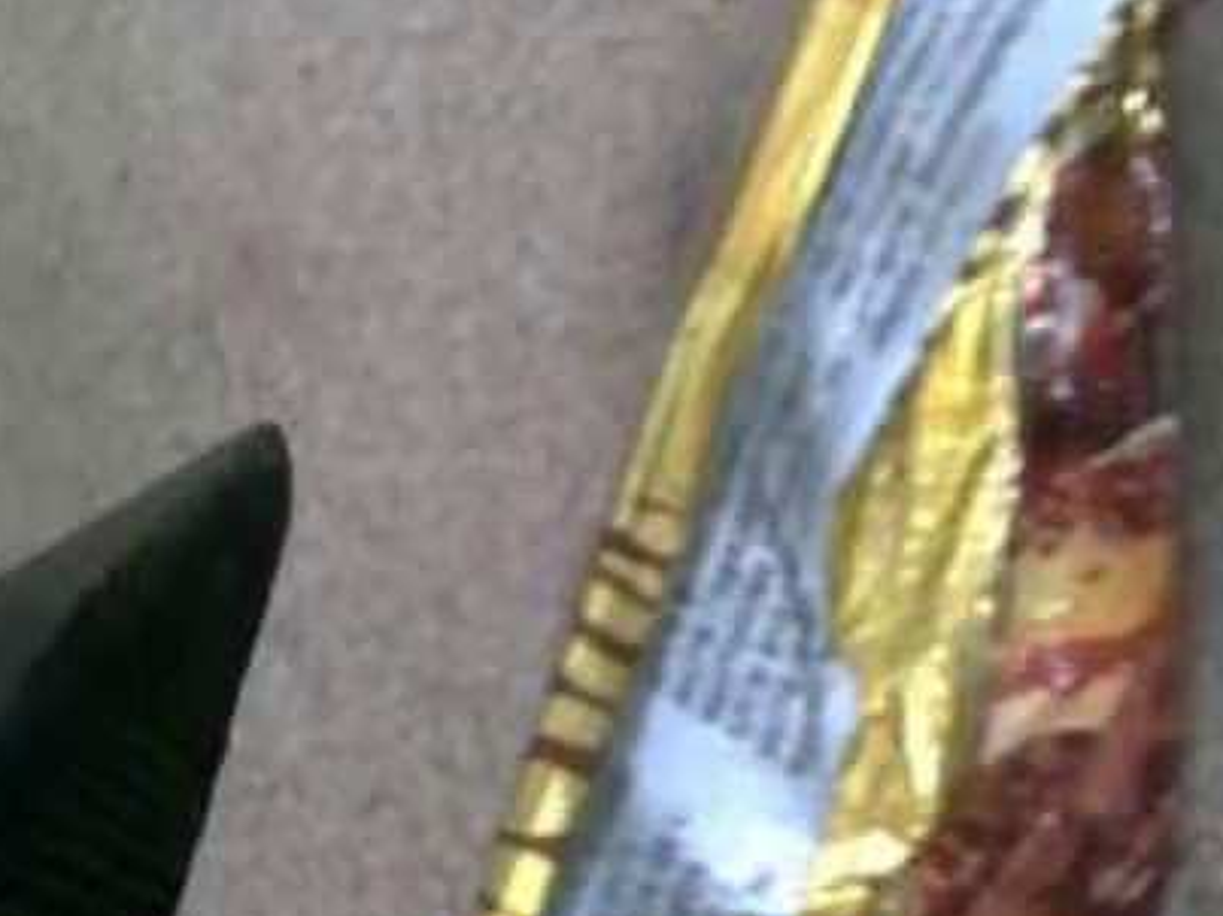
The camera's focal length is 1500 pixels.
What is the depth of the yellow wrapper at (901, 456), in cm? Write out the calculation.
Real size ≈ 6.2 cm
Edge pixels: (657, 378), (1186, 548)
Size in pixels = √((1186 − 657)² + (548 − 378)²) = 556 px
Distance = focal length × real size ÷ size in pixels = 1500 × 6.2 ÷ 556 = 16.7 cm
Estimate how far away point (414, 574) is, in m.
0.201
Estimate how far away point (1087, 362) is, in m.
0.166
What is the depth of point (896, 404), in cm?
16.5
